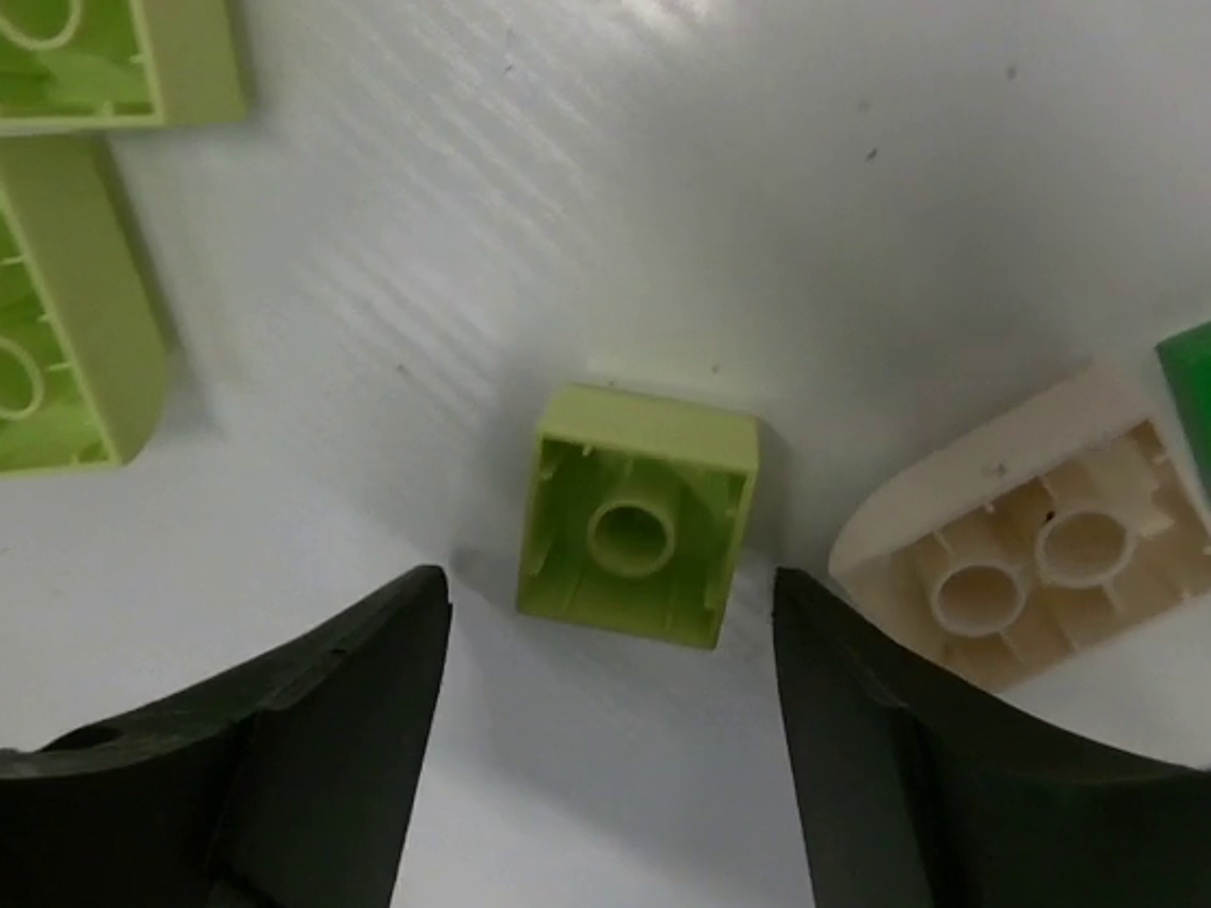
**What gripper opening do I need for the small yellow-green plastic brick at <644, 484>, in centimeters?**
Approx. 3.1 cm

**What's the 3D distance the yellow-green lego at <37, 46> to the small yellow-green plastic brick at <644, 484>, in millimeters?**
Approx. 94 mm

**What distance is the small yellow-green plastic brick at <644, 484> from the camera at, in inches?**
Approx. 4.8 in

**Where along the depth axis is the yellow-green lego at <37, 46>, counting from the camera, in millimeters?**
Approx. 104 mm

